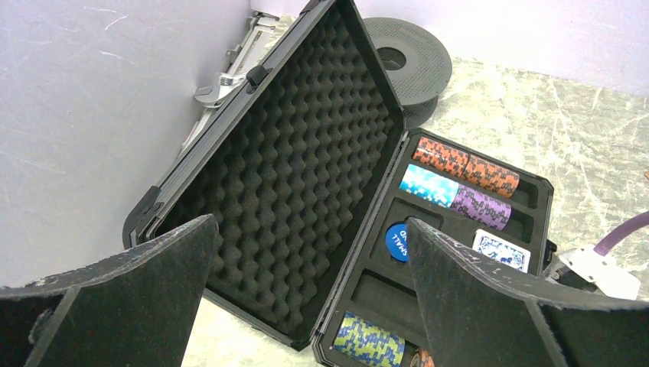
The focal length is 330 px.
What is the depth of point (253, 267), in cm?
30.9
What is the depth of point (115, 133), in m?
0.395
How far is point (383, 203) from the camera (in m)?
0.419
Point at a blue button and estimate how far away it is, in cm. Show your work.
Pixel: (396, 240)
Edge pixels: (395, 224), (397, 260)
Apparent span = √((397 - 395)² + (260 - 224)²) = 36 px
True span ≈ 4.6 cm
Distance = focal length · true span / apparent span = 330 · 4.6 / 36 = 42.2 cm
